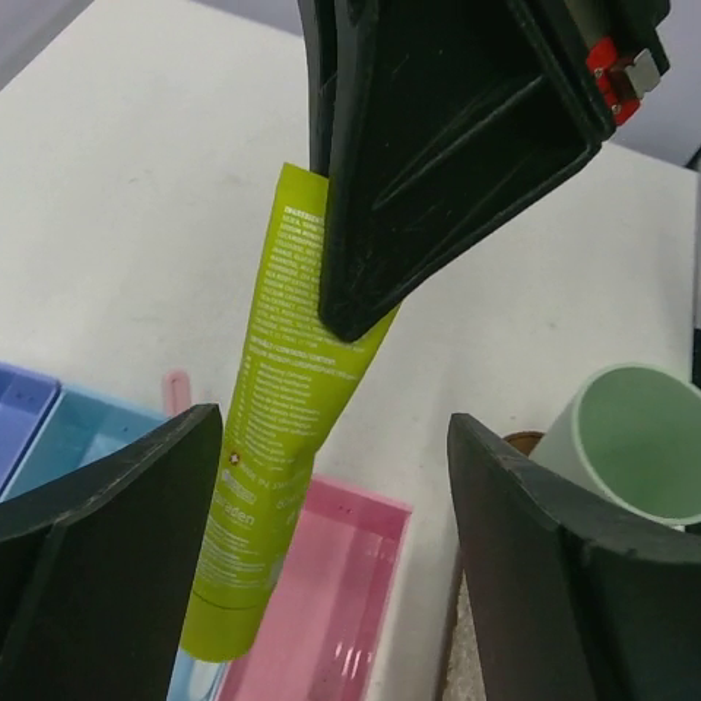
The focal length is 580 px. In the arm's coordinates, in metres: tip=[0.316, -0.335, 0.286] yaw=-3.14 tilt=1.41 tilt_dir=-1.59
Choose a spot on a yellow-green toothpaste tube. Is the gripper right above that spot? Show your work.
Yellow-green toothpaste tube: pixel (300, 376)
Where the gripper would land: (327, 440)
Error right in the image ~ -0.009 m
Error up in the image ~ 0.013 m
Image right, in the arm's axes = (cos(yaw), sin(yaw)) = (cos(-3.14), sin(-3.14)) = (-1.000, -0.002)
Image up, in the arm's axes = (-sin(yaw), cos(yaw)) = (0.002, -1.000)
Move = error right * image right + error up * image up = -0.009 * (-1.000, -0.002) + 0.013 * (0.002, -1.000) = (0.009, -0.013) m
Target = tip + move = (0.316, -0.335) + (0.009, -0.013) = (0.325, -0.348) m
Length of the move = sqrt(0.009**2 + (-0.013)**2) = 0.016 m
Lined up (within 0.02 m)? 0.016 < 0.02, so yes
